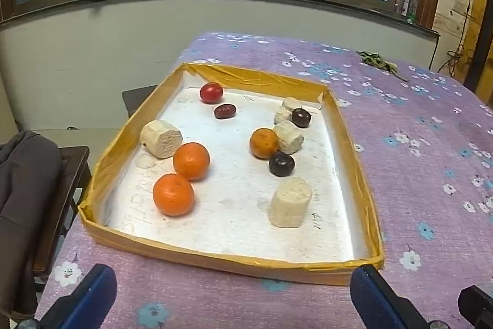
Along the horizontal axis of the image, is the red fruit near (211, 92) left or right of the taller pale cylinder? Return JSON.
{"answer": "left"}
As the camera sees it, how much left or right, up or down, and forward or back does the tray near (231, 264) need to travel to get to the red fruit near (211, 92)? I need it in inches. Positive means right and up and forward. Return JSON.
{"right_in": -1.1, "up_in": 6.9, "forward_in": 7.9}
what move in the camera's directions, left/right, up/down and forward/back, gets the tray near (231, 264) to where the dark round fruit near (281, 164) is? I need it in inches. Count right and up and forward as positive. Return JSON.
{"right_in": 1.9, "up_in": 2.7, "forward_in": 4.1}
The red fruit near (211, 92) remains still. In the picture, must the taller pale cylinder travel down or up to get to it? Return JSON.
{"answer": "up"}
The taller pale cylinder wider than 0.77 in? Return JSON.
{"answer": true}
